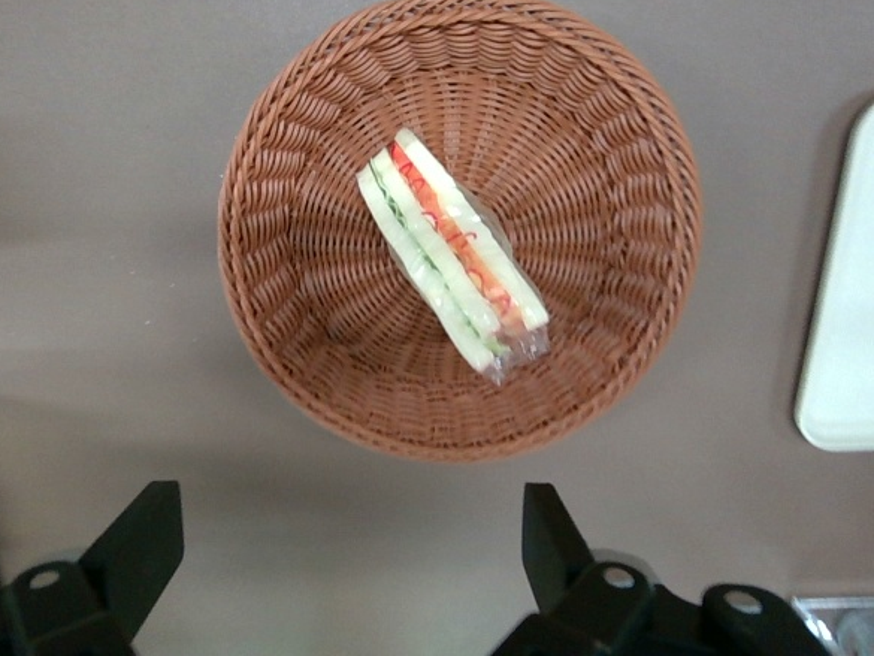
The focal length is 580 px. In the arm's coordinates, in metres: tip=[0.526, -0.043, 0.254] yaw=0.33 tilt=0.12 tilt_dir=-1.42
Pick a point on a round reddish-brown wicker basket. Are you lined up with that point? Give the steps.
Round reddish-brown wicker basket: pixel (277, 342)
Spot straight below the gripper: (387, 279)
Gap right in the image ≈ -0.072 m
Gap up in the image ≈ -0.035 m
Image right, in the arm's axes = (cos(yaw), sin(yaw)) = (cos(0.33), sin(0.33)) = (0.946, 0.324)
Image up, in the arm's axes = (-sin(yaw), cos(yaw)) = (-0.324, 0.946)
Move = gap right × image right + gap up × image up = -0.072 × (0.946, 0.324) + (-0.035) × (-0.324, 0.946) = (-0.057, -0.056) m
New position = tip + move = (0.526, -0.043) + (-0.057, -0.056) = (0.469, -0.099) m
Distance to move = √((-0.057)² + (-0.056)²) = 0.080 m
Lined up (within 0.02 m)? 0.080 ≥ 0.02, so no
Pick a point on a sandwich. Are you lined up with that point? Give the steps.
Sandwich: pixel (451, 272)
Spot straight below the gripper: (387, 279)
Gap right in the image ≈ 0.038 m
Gap up in the image ≈ 0.025 m
Image right, in the arm's axes = (cos(yaw), sin(yaw)) = (cos(0.33), sin(0.33)) = (0.946, 0.324)
Image up, in the arm's axes = (-sin(yaw), cos(yaw)) = (-0.324, 0.946)
Move = gap right × image right + gap up × image up = 0.038 × (0.946, 0.324) + 0.025 × (-0.324, 0.946) = (0.028, 0.036) m
New position = tip + move = (0.526, -0.043) + (0.028, 0.036) = (0.554, -0.007) m
Distance to move = √(0.028² + 0.036²) = 0.046 m
Lined up (within 0.02 m)? 0.046 ≥ 0.02, so no
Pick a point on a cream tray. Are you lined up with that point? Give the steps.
Cream tray: pixel (840, 313)
Spot straight below the gripper: (387, 279)
Gap right in the image ≈ 0.329 m
Gap up in the image ≈ -0.033 m
Image right, in the arm's axes = (cos(yaw), sin(yaw)) = (cos(0.33), sin(0.33)) = (0.946, 0.324)
Image up, in the arm's axes = (-sin(yaw), cos(yaw)) = (-0.324, 0.946)
Move = gap right × image right + gap up × image up = 0.329 × (0.946, 0.324) + (-0.033) × (-0.324, 0.946) = (0.322, 0.075) m
New position = tip + move = (0.526, -0.043) + (0.322, 0.075) = (0.848, 0.032) m
Distance to move = √(0.322² + 0.075²) = 0.331 m
Lined up (within 0.02 m)? 0.331 ≥ 0.02, so no
